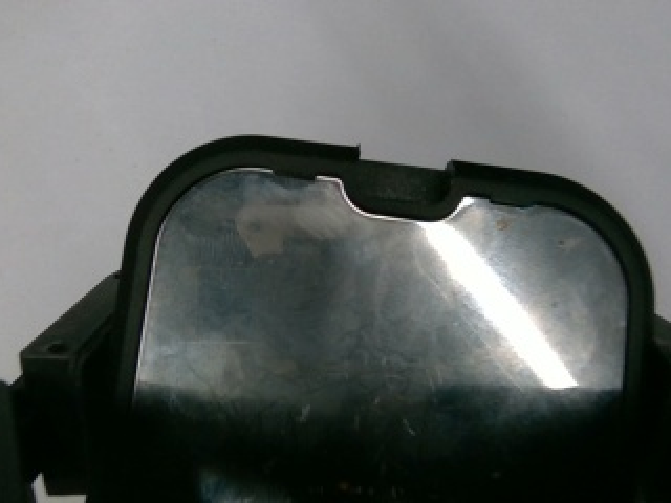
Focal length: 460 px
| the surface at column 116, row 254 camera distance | 14cm |
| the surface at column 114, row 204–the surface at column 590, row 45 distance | 17cm |
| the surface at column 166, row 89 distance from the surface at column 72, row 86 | 3cm |
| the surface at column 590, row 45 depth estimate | 16cm |
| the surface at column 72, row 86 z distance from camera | 14cm |
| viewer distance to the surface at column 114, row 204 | 14cm |
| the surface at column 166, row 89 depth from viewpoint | 15cm |
